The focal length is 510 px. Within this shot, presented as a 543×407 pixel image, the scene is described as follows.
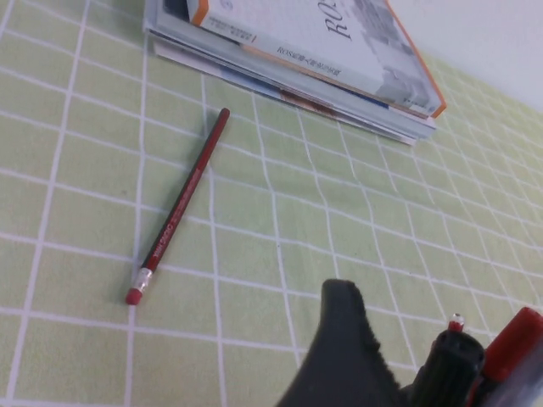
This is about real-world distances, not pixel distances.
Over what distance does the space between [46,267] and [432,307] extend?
0.884 ft

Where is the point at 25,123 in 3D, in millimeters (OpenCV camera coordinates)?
(-136, -50, 294)

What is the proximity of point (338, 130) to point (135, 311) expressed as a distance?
29.0 cm

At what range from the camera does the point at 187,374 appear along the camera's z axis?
0.250 meters

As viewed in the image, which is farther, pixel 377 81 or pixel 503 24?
pixel 503 24

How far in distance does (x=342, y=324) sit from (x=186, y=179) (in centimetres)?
25.5

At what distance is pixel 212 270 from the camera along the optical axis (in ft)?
0.977

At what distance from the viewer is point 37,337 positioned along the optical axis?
0.738ft

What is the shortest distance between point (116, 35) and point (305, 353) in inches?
10.71

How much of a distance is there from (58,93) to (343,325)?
28.8 cm

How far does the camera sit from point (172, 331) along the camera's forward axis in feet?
0.854

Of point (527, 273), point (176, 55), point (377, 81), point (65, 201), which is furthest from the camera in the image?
point (527, 273)

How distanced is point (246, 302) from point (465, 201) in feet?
1.038

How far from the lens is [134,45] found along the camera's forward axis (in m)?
0.396

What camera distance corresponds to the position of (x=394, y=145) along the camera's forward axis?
1.703ft

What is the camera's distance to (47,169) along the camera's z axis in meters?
0.283

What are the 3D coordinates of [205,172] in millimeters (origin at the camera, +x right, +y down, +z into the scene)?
(-41, -26, 346)

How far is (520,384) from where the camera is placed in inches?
6.81

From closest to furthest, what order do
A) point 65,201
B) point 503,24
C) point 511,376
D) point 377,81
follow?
1. point 511,376
2. point 65,201
3. point 377,81
4. point 503,24

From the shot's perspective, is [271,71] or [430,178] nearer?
[271,71]

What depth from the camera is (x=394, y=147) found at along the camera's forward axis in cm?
51.8

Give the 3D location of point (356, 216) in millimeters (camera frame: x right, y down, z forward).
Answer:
(71, 5, 404)

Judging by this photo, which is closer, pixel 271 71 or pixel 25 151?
pixel 25 151
